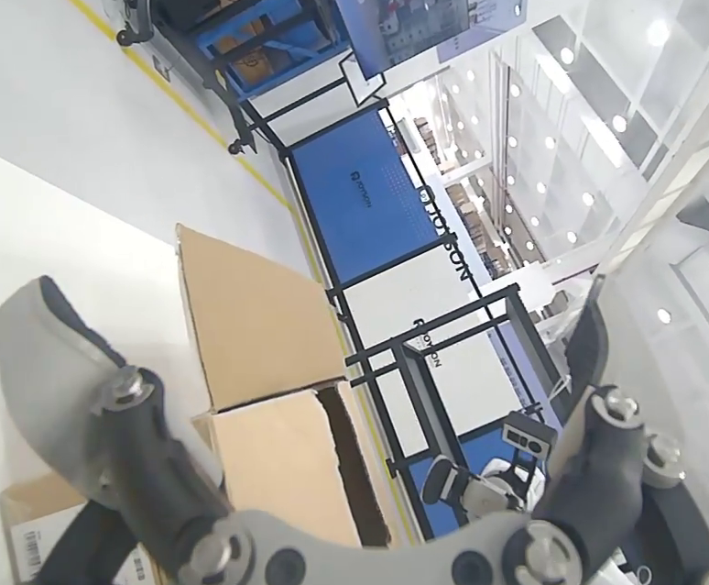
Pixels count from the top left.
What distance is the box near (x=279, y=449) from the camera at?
About 30.9 cm.
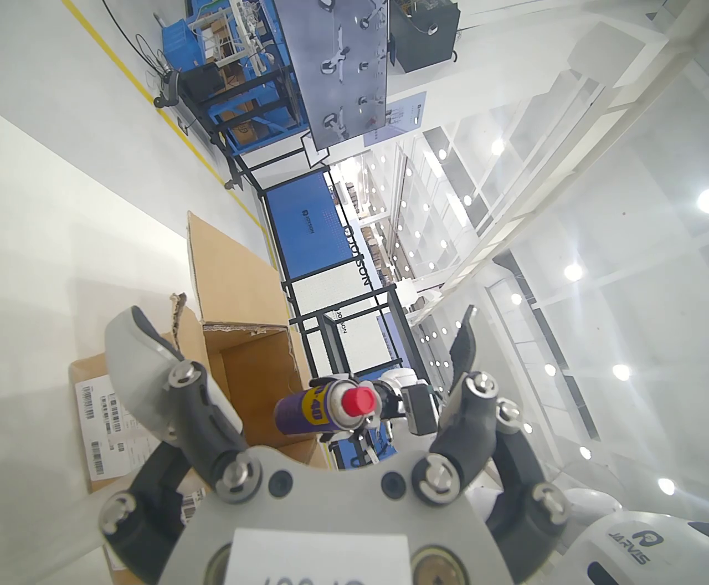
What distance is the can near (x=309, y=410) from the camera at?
About 34.2 cm.
